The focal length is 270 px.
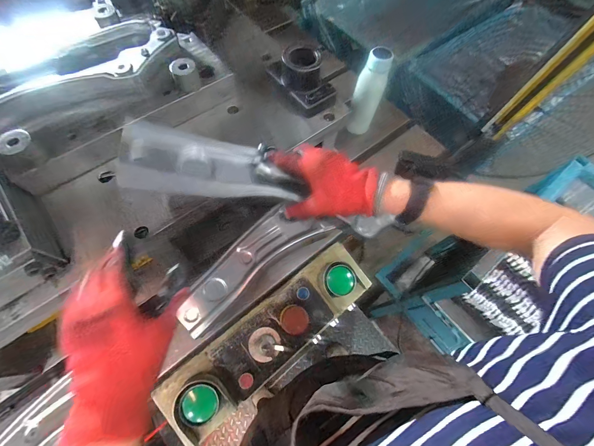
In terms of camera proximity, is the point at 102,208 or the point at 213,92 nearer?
the point at 102,208

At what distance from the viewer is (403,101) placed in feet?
6.417

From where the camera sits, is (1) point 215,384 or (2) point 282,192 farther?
(1) point 215,384

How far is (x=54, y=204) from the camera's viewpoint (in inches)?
15.47

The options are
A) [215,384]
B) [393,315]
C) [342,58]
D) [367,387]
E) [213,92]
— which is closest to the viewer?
[367,387]

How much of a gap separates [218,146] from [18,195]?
0.972 ft

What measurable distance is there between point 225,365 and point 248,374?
0.164 ft

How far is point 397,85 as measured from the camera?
1.912 metres

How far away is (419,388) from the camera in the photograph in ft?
0.771

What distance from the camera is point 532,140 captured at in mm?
1177

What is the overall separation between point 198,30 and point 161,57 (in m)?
0.130

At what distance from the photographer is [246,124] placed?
1.705 ft

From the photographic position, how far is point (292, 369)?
1.224 m

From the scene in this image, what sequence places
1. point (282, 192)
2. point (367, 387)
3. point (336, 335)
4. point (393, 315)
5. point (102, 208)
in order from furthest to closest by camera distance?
point (393, 315), point (336, 335), point (102, 208), point (282, 192), point (367, 387)

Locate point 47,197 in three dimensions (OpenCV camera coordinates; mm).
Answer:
(-363, -37, 392)

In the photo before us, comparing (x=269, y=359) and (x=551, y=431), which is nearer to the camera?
(x=551, y=431)

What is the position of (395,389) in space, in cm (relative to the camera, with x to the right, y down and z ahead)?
(9.0, 15.3, 24.8)

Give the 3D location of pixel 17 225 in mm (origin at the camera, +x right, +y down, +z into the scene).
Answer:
(-339, 3, 328)

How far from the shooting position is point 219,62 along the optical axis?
48.1 centimetres

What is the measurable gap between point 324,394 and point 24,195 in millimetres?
482

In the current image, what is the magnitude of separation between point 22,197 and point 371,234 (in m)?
0.519

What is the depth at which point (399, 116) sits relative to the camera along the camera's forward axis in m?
0.852

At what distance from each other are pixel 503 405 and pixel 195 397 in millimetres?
561
